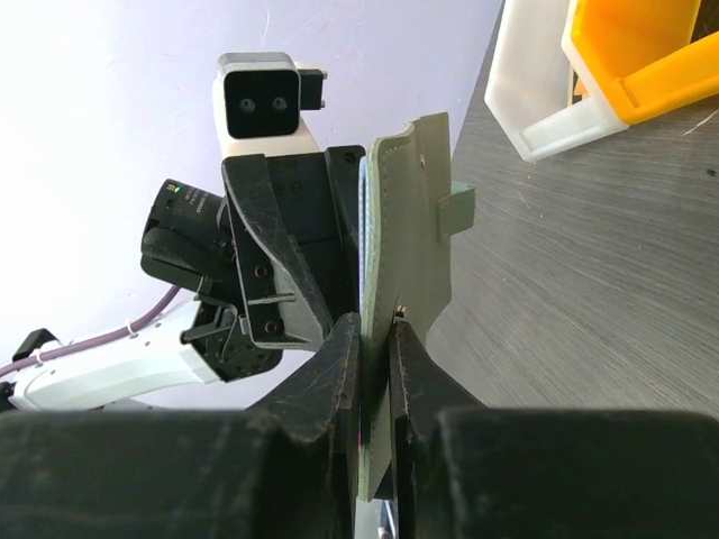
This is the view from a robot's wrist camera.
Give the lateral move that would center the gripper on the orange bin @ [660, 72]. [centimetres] right by 15.2
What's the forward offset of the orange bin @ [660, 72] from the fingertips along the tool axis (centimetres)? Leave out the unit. 17.0
